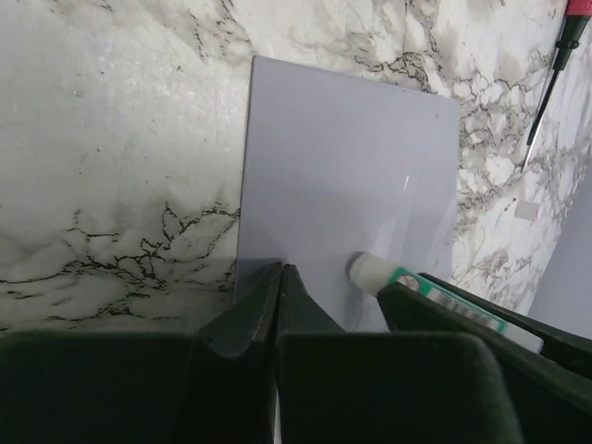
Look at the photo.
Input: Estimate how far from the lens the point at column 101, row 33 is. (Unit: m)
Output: 0.087m
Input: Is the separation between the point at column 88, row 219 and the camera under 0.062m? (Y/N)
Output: N
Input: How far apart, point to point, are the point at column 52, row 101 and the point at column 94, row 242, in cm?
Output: 3.8cm
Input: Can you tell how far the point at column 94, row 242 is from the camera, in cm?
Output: 10.1cm
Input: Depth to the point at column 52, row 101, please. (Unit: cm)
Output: 8.4cm
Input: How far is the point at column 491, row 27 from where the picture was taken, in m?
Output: 0.222m
